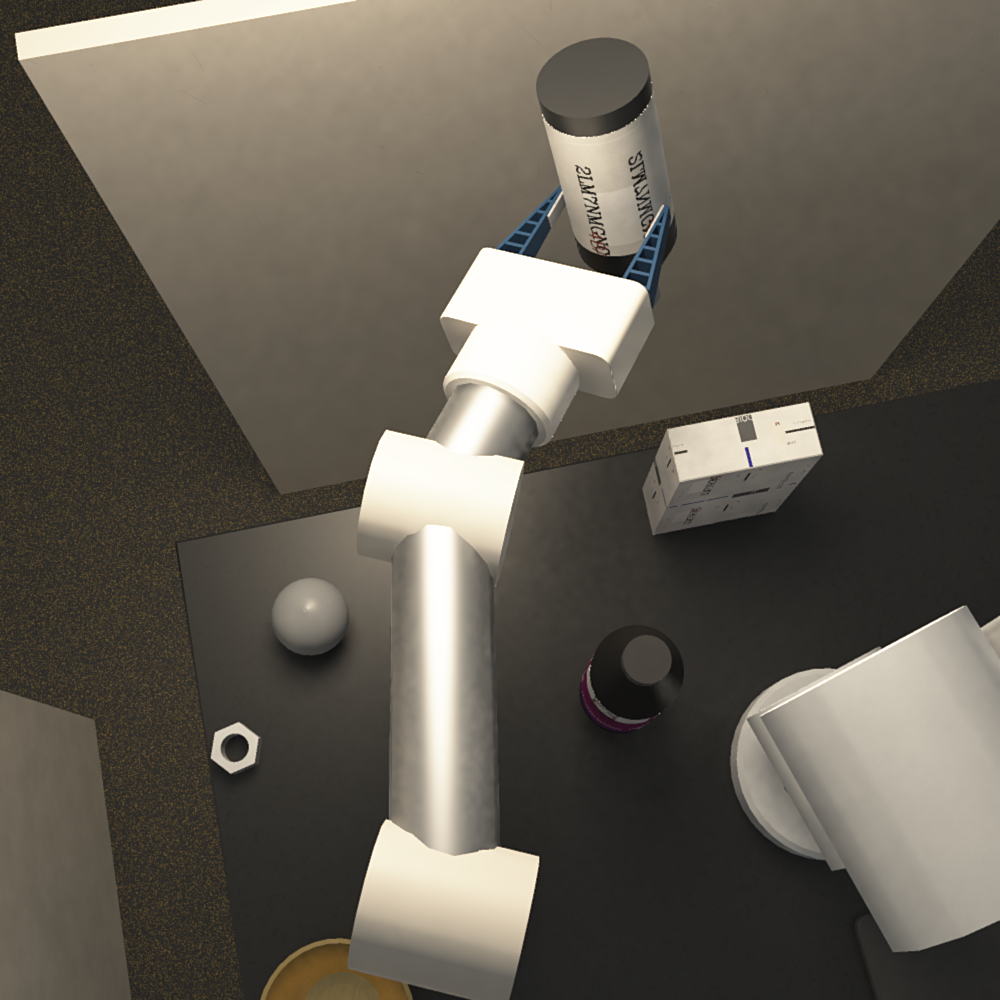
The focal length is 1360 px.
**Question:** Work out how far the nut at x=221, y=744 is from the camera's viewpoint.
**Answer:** About 99.4cm

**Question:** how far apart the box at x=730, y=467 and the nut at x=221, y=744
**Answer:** About 41.8cm

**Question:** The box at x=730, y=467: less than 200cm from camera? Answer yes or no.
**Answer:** Yes

